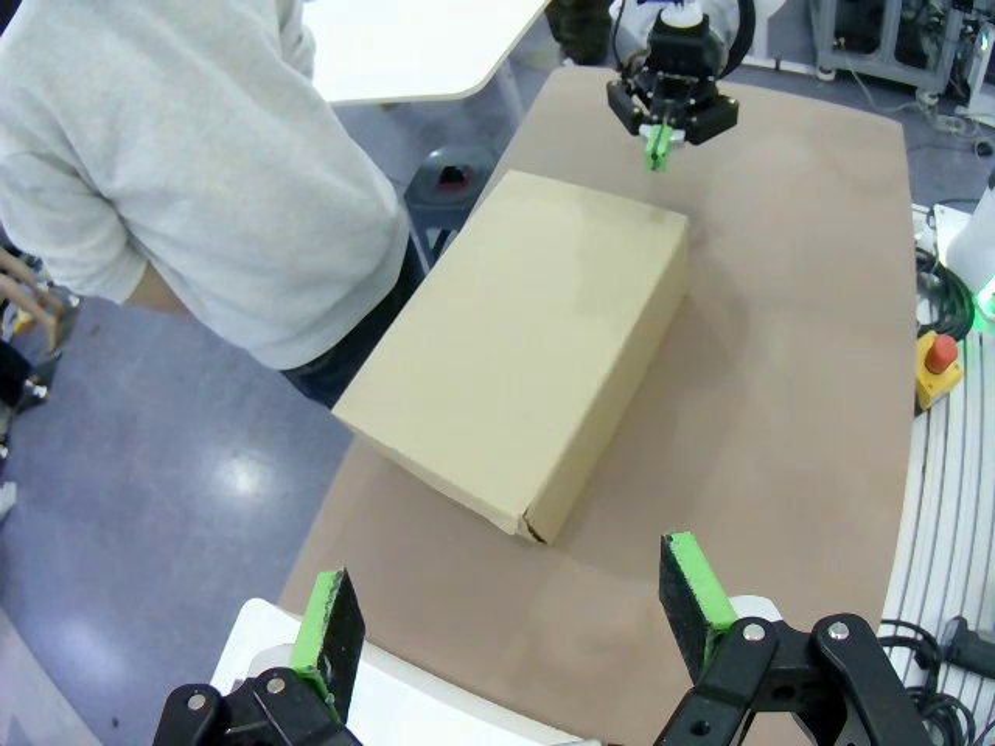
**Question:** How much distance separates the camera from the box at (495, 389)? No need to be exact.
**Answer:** about 19 in

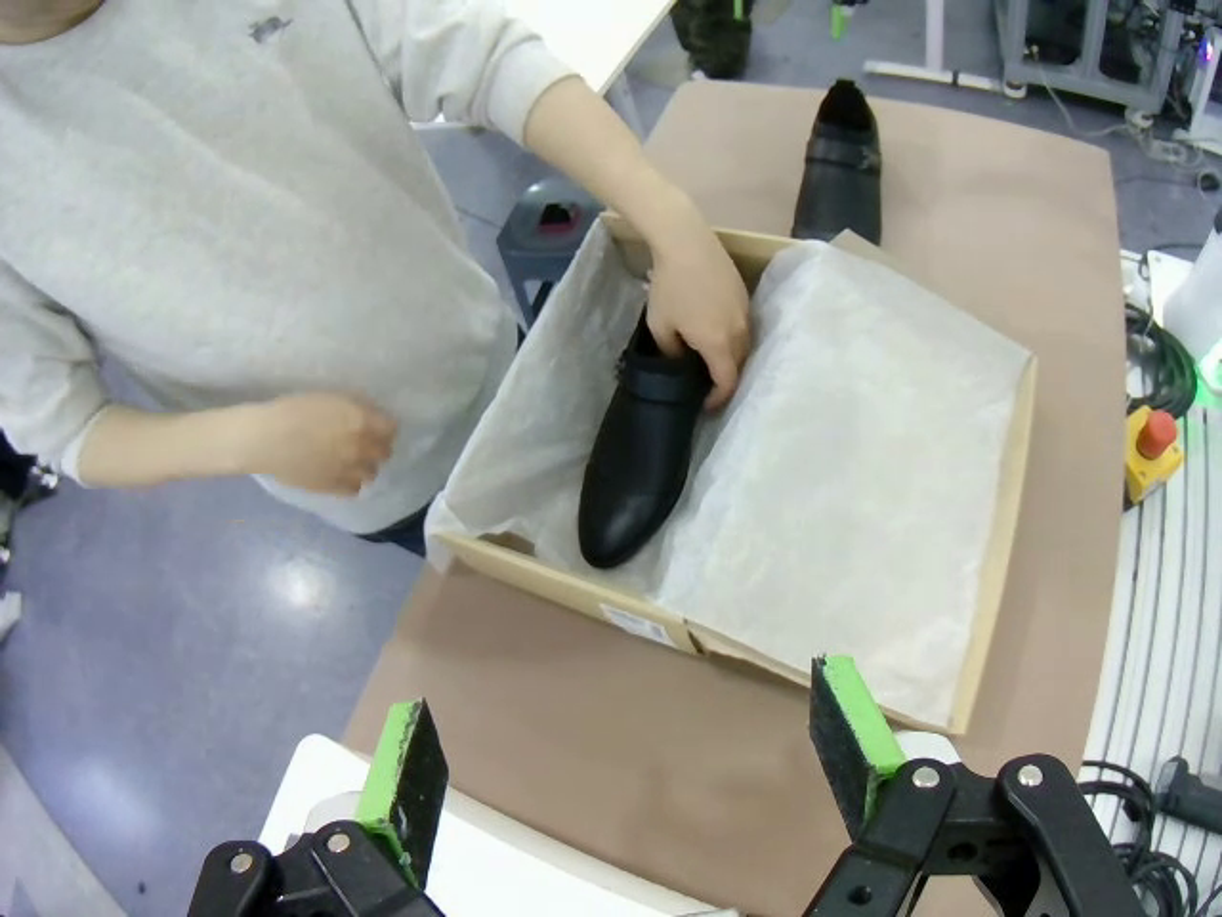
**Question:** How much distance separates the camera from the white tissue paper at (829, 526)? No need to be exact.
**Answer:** about 18 in

